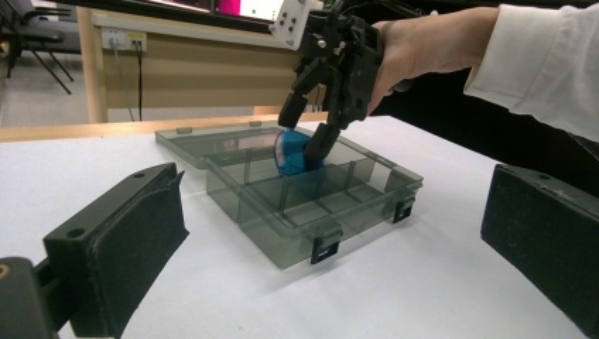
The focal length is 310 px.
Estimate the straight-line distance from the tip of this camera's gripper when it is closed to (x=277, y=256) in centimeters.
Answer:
14.1

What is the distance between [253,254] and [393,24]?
23.9 cm

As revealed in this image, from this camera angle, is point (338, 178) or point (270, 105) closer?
point (338, 178)

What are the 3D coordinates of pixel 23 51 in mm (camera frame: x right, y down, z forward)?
(-2855, -1222, 3150)

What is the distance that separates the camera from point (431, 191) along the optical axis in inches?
15.97

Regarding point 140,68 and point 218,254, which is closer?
point 218,254

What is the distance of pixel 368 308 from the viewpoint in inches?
8.56

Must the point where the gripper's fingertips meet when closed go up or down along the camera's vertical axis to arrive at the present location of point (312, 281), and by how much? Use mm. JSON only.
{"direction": "down", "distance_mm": 83}

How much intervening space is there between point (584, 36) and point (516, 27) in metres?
0.045

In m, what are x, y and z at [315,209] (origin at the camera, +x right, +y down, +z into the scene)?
(0.016, 0.041, 0.316)

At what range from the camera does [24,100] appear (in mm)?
2213

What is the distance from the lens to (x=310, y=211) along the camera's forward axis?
31.2 cm

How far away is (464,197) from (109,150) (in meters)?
0.449

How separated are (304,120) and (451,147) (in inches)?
11.33

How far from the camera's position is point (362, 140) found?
540 millimetres

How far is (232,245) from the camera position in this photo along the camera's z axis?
0.251 metres

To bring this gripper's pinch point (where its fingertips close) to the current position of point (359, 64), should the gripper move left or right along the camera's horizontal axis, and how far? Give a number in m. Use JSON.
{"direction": "right", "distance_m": 0.042}

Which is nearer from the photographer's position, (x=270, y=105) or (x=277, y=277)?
(x=277, y=277)

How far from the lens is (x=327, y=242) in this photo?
0.789 ft

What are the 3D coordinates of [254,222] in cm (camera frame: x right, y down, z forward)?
(-3.6, 4.3, 24.9)

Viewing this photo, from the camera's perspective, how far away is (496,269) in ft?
0.921

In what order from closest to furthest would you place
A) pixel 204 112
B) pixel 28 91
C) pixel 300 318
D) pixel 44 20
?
pixel 300 318, pixel 204 112, pixel 28 91, pixel 44 20

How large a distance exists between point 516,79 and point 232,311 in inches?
11.47

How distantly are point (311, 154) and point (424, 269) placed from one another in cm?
14.6

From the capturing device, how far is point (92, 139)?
37.3 cm

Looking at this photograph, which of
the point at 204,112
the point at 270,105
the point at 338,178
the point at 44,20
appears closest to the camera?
the point at 338,178

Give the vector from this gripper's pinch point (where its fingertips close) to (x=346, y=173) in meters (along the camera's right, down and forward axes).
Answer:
(0.044, 0.002, 0.238)
